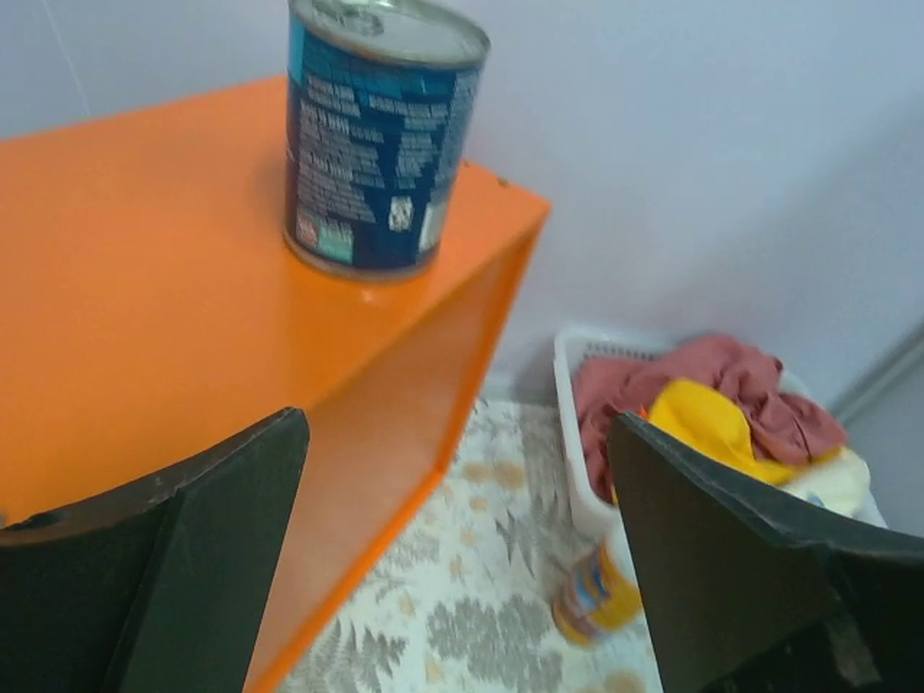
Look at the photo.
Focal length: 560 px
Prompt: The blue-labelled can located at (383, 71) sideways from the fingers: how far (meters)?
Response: About 0.027 m left, I think.

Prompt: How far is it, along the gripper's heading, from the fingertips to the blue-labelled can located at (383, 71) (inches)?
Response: 5.3 in ahead.

